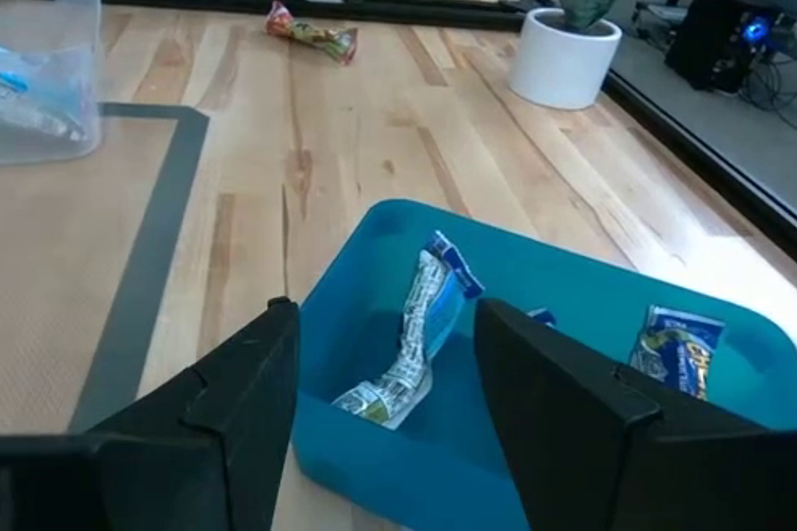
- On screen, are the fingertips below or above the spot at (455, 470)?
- above
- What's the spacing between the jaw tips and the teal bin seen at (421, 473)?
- 9.1 centimetres
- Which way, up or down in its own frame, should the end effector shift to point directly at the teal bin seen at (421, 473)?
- down
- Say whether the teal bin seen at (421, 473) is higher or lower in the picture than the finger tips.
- lower
